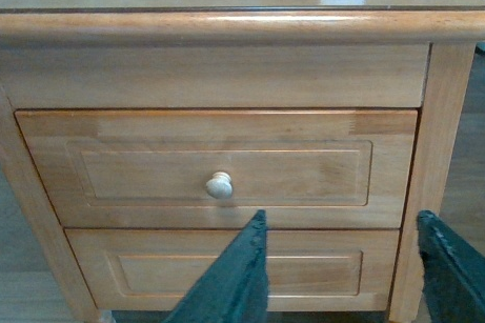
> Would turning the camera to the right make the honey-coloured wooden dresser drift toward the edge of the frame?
yes
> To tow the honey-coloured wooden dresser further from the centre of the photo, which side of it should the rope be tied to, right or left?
left
